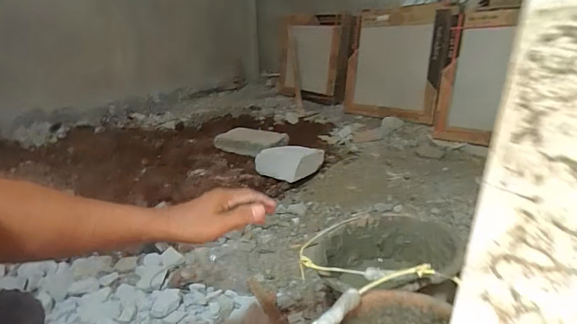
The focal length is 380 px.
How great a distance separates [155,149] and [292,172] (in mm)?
772

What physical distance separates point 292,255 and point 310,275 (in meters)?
0.096

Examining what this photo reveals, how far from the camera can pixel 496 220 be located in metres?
0.222

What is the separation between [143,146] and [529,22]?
191.6 centimetres

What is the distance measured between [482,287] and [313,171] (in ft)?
4.241

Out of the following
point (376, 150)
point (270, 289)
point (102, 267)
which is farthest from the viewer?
point (376, 150)

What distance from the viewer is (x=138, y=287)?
0.995 metres

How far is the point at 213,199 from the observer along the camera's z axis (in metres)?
0.463

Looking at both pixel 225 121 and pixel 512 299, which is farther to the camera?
pixel 225 121

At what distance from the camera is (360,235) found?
0.871 m

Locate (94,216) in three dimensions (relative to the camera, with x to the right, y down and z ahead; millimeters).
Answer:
(-214, 60, 416)

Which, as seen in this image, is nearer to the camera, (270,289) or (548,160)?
(548,160)

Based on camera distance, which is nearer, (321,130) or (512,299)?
(512,299)

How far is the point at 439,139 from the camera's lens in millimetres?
1889

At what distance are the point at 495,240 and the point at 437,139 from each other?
5.883 feet

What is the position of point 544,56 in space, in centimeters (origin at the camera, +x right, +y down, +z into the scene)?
(12.9, -5.3, 19.0)

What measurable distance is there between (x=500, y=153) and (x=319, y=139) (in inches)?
71.15

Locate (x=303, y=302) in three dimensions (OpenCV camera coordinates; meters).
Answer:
(0.037, 0.334, 0.899)

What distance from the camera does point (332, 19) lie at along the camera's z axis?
244.5 centimetres

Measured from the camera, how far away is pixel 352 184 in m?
1.488

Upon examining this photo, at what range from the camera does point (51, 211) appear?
394mm

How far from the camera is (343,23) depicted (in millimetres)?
2305

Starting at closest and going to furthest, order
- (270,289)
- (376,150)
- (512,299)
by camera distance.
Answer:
1. (512,299)
2. (270,289)
3. (376,150)
